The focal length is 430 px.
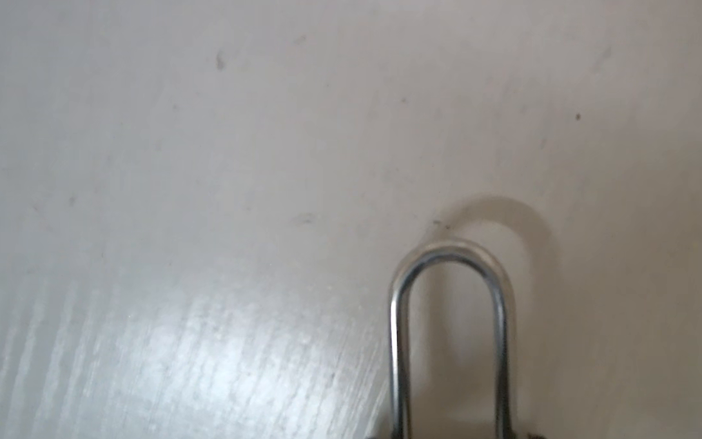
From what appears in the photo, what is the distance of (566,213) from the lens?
0.08m

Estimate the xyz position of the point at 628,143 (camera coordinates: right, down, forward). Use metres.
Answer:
(0.055, -0.014, 0.077)

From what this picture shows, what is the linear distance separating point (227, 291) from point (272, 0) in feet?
0.18

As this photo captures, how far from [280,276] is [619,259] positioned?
0.07 meters

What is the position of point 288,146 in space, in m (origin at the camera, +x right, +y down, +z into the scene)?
(-0.011, -0.014, 0.093)

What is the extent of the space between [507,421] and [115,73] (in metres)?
0.10

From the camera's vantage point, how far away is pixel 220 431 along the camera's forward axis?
0.11 metres

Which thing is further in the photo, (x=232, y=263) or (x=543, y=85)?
(x=232, y=263)

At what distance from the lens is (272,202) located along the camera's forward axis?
9.6 cm

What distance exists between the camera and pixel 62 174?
0.11 m

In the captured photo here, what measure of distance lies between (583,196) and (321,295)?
2.30 inches

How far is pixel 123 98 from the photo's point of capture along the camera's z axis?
100 mm

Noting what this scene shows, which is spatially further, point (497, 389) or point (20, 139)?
point (20, 139)

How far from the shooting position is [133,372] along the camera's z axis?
0.11 meters

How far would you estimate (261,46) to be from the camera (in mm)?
92

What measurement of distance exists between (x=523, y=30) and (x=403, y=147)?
0.03m

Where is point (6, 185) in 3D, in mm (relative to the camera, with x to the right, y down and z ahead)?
(-68, -7, 109)

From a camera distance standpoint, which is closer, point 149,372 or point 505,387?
point 505,387

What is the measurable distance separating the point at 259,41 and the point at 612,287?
0.09 meters

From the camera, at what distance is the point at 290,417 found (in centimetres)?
10.4

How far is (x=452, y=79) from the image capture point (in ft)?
0.27
